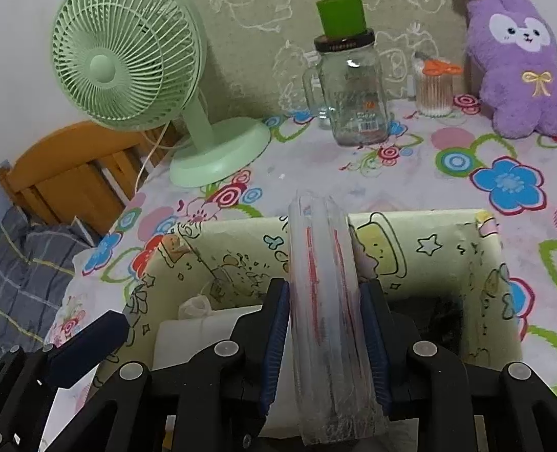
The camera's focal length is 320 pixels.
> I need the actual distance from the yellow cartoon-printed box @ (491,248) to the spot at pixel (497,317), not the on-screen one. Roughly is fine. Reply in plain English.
The real-world distance between the yellow cartoon-printed box @ (491,248) and the spot at pixel (497,317) is approximately 3 centimeters.
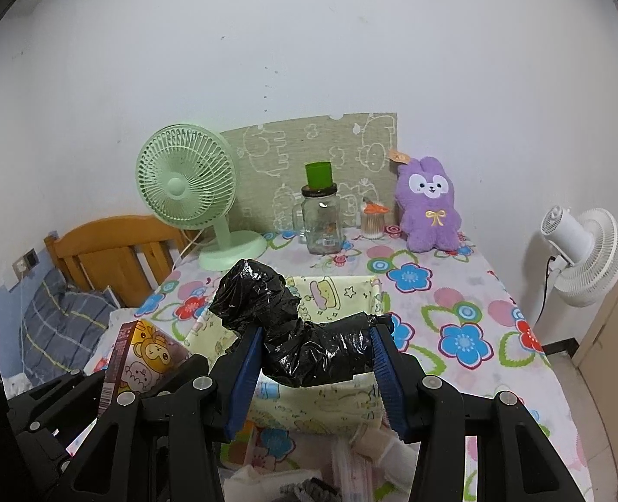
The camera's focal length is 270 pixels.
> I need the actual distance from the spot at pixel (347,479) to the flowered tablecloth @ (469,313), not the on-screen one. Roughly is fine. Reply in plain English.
The real-world distance between the spot at pixel (347,479) and the flowered tablecloth @ (469,313) is approximately 30 centimeters.
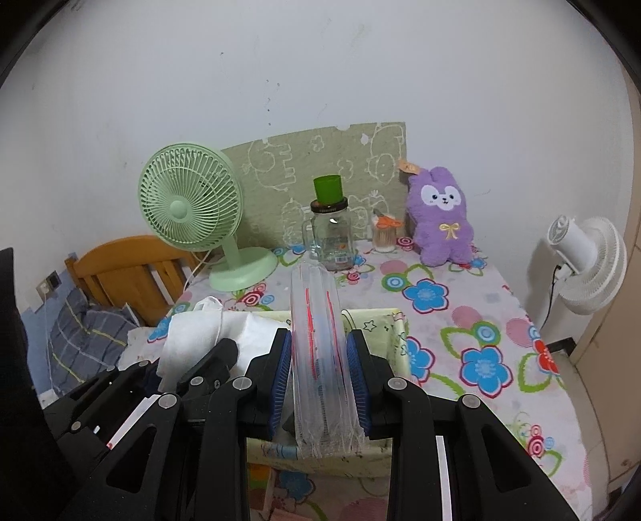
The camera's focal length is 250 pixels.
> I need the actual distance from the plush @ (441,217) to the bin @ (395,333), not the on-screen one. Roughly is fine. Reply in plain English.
The real-world distance between the plush @ (441,217) and the bin @ (395,333) is approximately 32 centimeters.
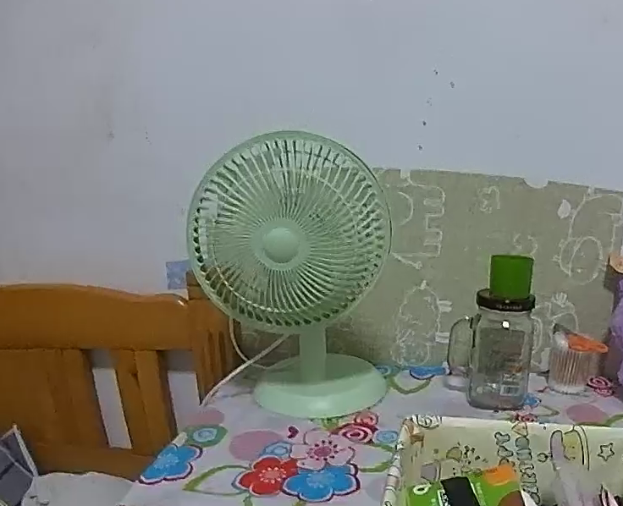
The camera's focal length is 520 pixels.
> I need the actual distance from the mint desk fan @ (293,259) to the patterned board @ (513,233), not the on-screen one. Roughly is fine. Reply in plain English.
The real-world distance between the mint desk fan @ (293,259) and the patterned board @ (513,233) is approximately 34 centimeters.
